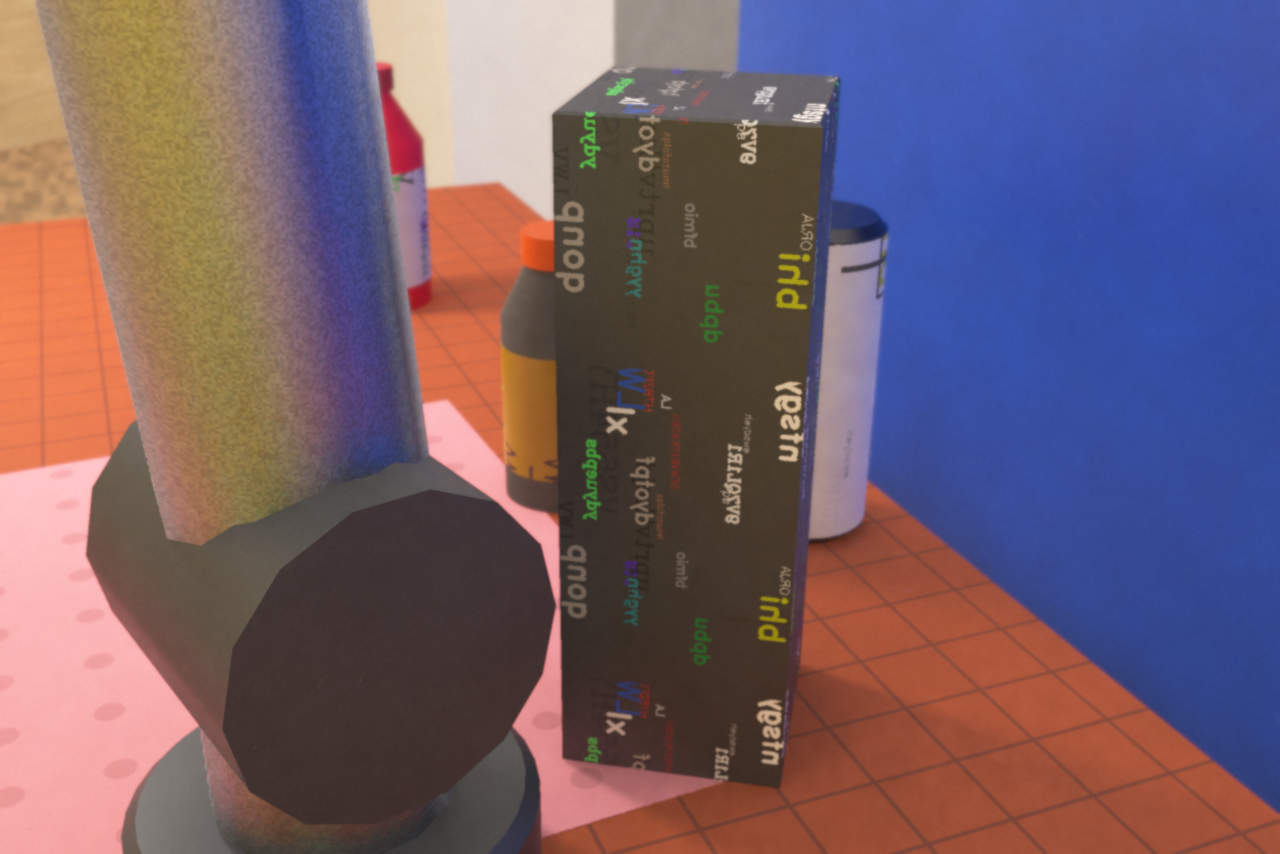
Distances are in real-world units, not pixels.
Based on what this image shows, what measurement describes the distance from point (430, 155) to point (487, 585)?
4.030ft

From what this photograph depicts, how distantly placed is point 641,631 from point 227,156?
0.660ft

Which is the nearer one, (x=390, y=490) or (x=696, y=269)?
(x=390, y=490)

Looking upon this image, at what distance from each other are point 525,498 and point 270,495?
29.6cm

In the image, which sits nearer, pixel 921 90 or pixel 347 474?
pixel 347 474

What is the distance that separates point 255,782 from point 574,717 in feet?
0.48

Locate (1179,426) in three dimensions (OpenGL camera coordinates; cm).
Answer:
(29.0, 0.0, -73.4)

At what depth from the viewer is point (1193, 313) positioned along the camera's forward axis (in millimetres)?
713

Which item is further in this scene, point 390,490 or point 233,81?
point 390,490

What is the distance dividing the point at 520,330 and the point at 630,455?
0.605 feet

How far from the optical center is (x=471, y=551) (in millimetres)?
311

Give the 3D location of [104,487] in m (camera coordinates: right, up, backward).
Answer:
(-0.134, -0.015, -0.342)

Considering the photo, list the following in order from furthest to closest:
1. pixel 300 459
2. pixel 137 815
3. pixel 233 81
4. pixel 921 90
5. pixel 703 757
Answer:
pixel 921 90
pixel 703 757
pixel 137 815
pixel 300 459
pixel 233 81

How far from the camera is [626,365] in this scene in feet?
1.23

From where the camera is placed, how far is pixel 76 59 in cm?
25.8

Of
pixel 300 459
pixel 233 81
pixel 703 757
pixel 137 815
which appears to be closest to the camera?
pixel 233 81

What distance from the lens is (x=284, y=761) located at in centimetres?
29.8

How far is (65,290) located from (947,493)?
1.961ft

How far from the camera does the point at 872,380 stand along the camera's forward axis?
0.55m

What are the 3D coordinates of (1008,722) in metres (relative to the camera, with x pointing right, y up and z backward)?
(0.123, -0.099, -0.455)

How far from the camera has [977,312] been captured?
89.1cm

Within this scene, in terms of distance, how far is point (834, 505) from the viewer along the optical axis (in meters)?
0.56

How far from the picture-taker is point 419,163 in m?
0.80
